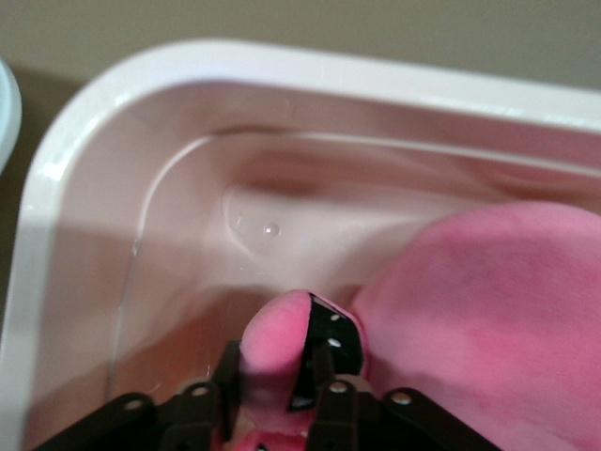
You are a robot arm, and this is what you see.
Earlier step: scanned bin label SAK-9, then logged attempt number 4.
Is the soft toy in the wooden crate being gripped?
The container isn't a wooden crate; it looks like a smooth, glossy plastic tub.
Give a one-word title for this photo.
Grasping
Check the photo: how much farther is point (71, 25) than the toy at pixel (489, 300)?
Depth difference is 3.5 inches.
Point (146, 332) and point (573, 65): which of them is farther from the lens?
Point (573, 65) is deeper.
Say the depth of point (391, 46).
I'd say 9.8 inches.
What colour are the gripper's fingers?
Black
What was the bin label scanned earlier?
SAK-9
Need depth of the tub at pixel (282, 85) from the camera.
It's about 4.0 inches away.
